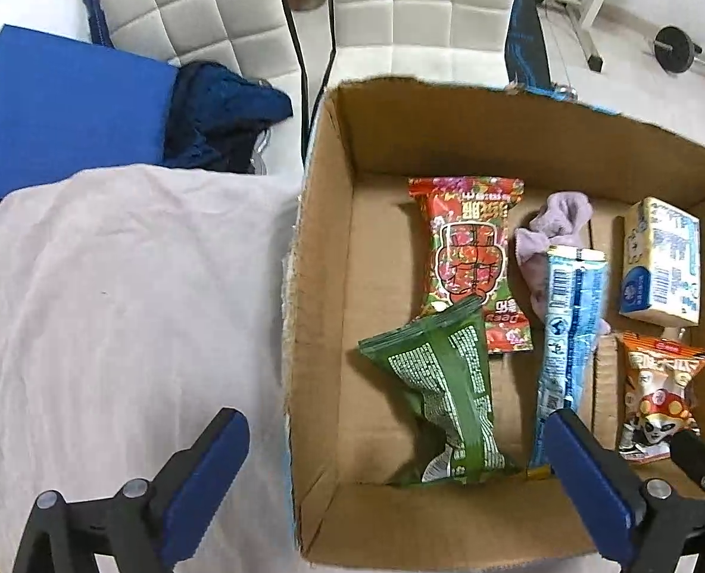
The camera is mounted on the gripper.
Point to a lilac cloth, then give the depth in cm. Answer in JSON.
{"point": [552, 221], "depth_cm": 22}
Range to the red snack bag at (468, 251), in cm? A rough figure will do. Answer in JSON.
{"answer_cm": 24}
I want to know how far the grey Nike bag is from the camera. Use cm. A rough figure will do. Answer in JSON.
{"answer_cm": null}
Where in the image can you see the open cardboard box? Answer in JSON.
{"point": [320, 316]}
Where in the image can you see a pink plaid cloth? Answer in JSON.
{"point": null}
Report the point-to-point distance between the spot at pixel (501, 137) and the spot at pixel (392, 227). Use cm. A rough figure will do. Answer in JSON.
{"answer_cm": 11}
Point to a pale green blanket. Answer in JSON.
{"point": null}
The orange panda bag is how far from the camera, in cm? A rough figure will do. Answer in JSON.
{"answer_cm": 19}
